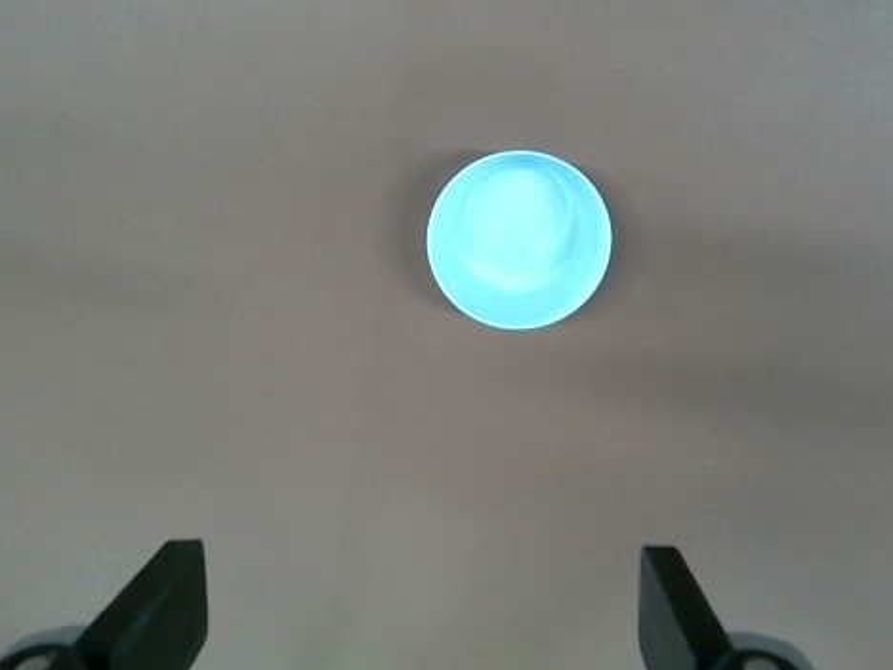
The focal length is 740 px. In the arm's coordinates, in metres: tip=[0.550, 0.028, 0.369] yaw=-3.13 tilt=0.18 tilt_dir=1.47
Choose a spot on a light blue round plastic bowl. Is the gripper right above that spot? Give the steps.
Light blue round plastic bowl: pixel (518, 231)
Going straight down, the gripper lands at: (467, 222)
Gap right in the image ≈ 0.035 m
Gap up in the image ≈ -0.007 m
Image right, in the arm's axes = (cos(yaw), sin(yaw)) = (cos(-3.13), sin(-3.13)) = (-1.000, -0.012)
Image up, in the arm's axes = (-sin(yaw), cos(yaw)) = (0.012, -1.000)
Move = gap right × image right + gap up × image up = 0.035 × (-1.000, -0.012) + (-0.007) × (0.012, -1.000) = (-0.035, 0.007) m
Goal = tip + move = (0.550, 0.028) + (-0.035, 0.007) = (0.515, 0.035) m
Distance to move = √((-0.035)² + 0.007²) = 0.036 m
Lined up (within 0.02 m)? 0.036 ≥ 0.02, so no
